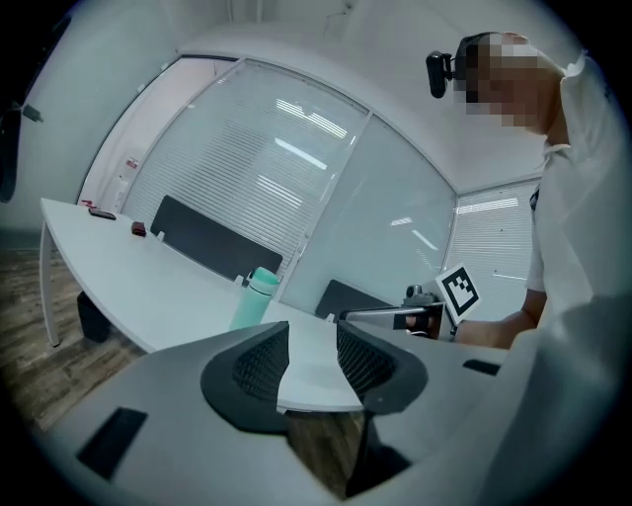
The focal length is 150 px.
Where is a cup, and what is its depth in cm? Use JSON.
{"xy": [254, 300], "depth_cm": 30.5}
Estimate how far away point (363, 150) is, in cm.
97.1
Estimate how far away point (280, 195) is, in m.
0.84
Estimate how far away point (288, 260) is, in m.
0.86
